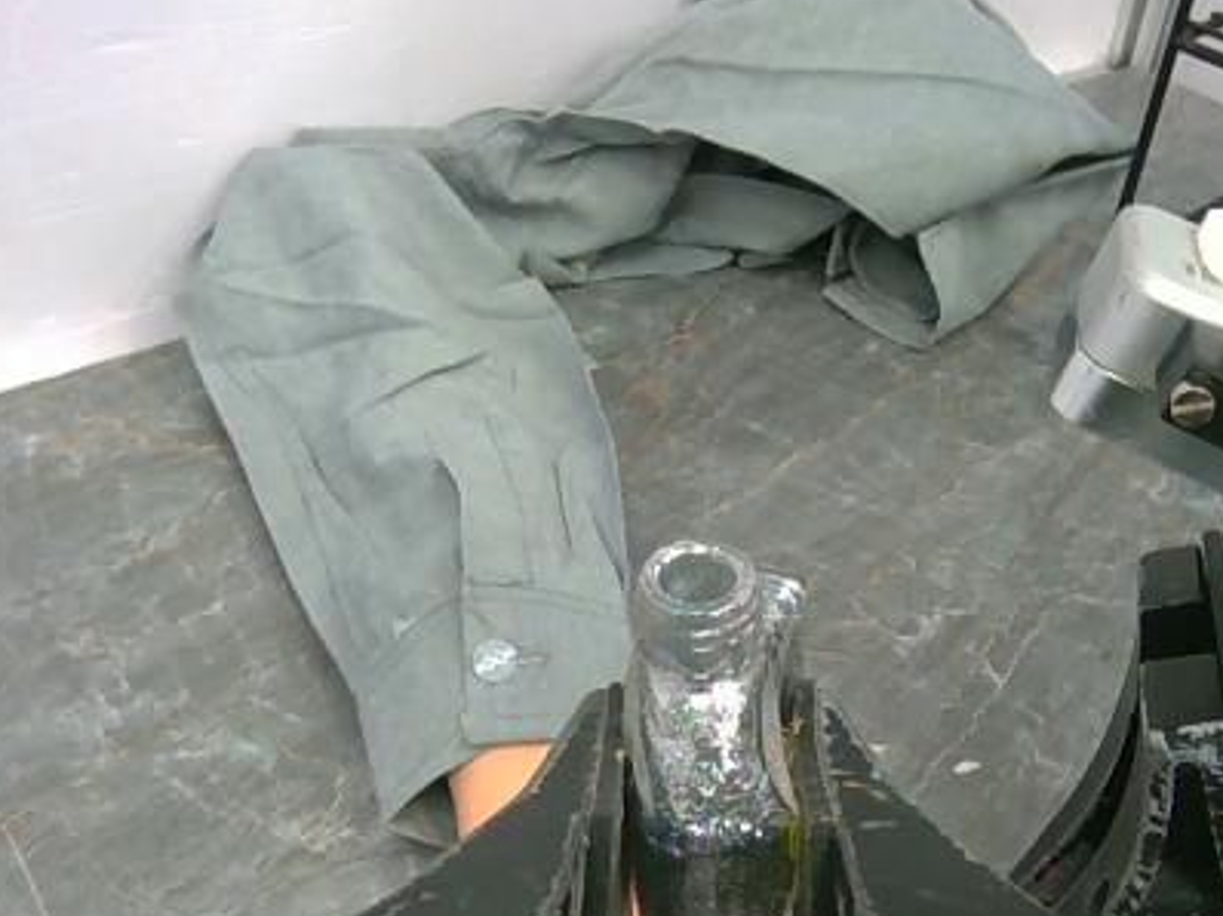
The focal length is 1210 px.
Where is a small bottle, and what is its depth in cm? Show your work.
Location: (714, 619)
Edges: (633, 761), (781, 763)
Span in pixels = √((781 - 633)² + (763 - 761)²) = 148 px
True span ≈ 1.5 cm
Depth = focal length · true span / span in pixels = 1210 · 1.5 / 148 = 12.3 cm
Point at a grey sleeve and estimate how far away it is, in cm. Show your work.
Location: (394, 379)
Edges: (261, 508), (584, 372)
Span in pixels = √((584 - 261)² + (508 - 372)²) = 350 px
True span ≈ 12.3 cm
Depth = focal length · true span / span in pixels = 1210 · 12.3 / 350 = 42.5 cm
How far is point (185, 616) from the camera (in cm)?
39.3
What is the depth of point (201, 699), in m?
0.369
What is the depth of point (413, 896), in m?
0.088
